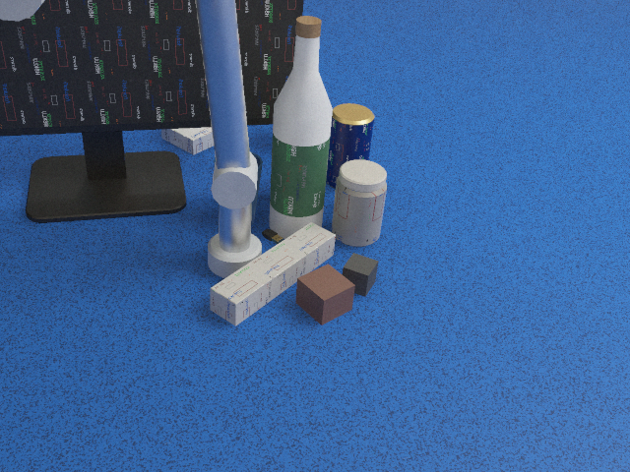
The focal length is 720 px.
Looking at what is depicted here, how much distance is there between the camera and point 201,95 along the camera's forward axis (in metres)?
1.03

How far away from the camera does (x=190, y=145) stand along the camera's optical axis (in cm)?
117.4

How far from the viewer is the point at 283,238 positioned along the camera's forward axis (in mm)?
1005

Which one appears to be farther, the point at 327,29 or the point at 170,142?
the point at 327,29

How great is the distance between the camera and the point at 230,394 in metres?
0.78

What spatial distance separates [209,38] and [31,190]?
439mm

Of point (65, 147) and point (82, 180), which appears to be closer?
point (82, 180)

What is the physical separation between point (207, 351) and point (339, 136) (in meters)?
0.40

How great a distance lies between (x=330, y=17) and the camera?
1.76 m

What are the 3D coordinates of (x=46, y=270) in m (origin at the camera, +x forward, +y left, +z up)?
(0.924, 0.339, -0.044)

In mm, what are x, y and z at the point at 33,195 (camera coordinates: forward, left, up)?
(1040, 400, 58)

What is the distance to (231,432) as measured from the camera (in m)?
0.74

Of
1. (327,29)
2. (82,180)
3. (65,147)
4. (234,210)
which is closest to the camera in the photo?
(234,210)

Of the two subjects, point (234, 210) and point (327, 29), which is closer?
point (234, 210)

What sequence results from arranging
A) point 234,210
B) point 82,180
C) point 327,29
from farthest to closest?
point 327,29 > point 82,180 > point 234,210

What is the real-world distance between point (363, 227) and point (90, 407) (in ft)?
1.38

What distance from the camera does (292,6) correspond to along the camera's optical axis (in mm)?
985

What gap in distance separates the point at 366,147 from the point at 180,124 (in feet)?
0.91

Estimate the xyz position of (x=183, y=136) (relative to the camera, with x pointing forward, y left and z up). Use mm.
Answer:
(1176, 213, 162)

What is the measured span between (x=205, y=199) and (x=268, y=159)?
0.506 ft

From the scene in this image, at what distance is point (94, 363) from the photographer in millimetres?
803

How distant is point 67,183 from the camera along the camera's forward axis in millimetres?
1071

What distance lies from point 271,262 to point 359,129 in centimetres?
26.9
